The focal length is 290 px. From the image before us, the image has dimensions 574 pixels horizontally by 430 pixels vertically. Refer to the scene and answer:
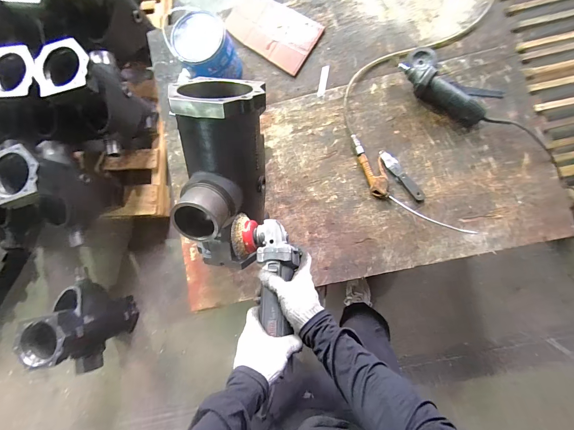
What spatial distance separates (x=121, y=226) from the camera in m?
1.482

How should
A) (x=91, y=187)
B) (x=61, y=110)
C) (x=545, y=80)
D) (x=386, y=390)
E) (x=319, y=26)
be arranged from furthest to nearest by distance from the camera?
(x=545, y=80)
(x=91, y=187)
(x=61, y=110)
(x=319, y=26)
(x=386, y=390)

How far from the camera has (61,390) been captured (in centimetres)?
150.7

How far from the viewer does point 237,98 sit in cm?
52.7

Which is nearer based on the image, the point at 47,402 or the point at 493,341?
the point at 493,341

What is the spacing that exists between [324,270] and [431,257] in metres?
0.301

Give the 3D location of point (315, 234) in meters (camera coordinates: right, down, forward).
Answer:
(0.086, 0.057, 0.873)

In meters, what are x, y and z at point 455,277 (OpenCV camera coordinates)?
(0.795, 0.295, 1.354)

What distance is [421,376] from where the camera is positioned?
122.6 cm

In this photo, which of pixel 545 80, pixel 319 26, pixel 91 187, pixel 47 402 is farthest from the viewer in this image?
pixel 47 402

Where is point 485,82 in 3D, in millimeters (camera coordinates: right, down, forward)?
(610, -407, 878)

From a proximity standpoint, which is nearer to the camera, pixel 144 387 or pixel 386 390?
pixel 386 390

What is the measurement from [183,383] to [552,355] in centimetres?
164.0

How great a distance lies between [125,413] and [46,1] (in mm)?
1746

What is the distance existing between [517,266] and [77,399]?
221.3cm

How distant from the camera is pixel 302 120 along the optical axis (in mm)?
912

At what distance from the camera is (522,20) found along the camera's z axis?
1.365 metres

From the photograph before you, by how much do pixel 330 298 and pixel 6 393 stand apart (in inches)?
66.97

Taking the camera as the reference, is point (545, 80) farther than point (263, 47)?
Yes

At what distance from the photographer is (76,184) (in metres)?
1.140

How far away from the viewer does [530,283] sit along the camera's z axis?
4.311ft

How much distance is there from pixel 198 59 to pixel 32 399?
183.2cm

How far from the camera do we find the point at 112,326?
1299 millimetres
